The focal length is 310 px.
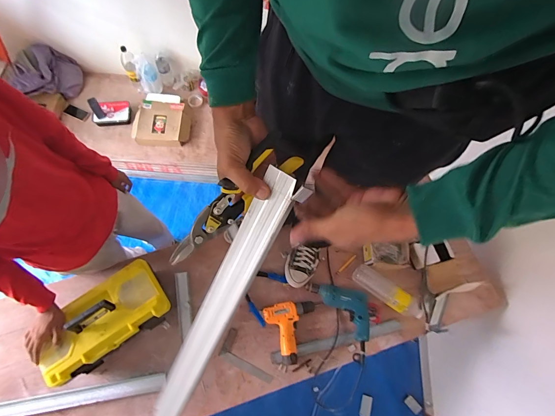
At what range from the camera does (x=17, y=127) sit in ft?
2.257

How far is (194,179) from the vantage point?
2.109m

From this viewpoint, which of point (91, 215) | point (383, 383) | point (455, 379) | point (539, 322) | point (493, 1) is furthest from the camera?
point (383, 383)

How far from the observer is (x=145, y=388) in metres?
0.985

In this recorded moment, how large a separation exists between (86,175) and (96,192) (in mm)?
63

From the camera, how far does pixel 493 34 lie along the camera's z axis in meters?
0.264

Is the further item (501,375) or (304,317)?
(501,375)

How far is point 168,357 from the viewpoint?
1.037 meters

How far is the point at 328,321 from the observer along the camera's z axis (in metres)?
1.140

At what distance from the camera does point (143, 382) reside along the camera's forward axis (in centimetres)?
98.7

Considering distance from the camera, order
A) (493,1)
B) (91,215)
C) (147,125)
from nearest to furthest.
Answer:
(493,1)
(91,215)
(147,125)

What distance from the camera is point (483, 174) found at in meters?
0.327

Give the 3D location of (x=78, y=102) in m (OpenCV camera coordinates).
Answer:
(-1.384, -0.726, 2.050)

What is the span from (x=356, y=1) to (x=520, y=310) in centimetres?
165.6

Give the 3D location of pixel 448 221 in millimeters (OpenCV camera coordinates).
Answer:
(173, 14, 330)

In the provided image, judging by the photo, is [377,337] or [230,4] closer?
[230,4]

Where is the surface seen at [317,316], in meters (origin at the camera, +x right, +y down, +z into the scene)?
(0.140, 0.399, 1.138)

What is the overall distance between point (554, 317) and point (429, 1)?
154.7 centimetres

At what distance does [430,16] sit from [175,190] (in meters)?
1.989

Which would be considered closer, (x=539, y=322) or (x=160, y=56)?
(x=539, y=322)

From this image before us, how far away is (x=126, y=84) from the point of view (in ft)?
6.647

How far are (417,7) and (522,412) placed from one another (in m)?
1.599

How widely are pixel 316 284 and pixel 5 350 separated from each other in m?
1.114
